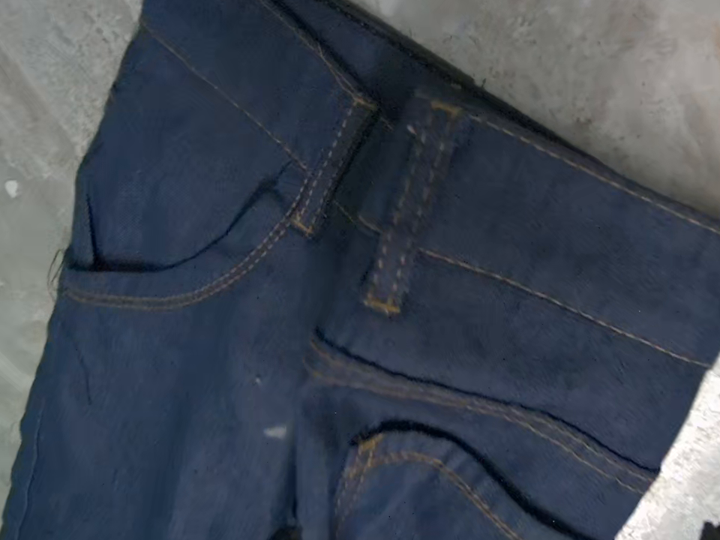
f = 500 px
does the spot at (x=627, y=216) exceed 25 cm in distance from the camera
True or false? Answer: false
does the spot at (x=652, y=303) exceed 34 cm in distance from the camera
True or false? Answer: false
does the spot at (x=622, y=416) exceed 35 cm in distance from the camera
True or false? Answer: false
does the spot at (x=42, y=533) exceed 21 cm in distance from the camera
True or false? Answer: true
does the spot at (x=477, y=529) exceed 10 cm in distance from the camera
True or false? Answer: true
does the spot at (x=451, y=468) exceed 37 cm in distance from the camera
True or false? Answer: false
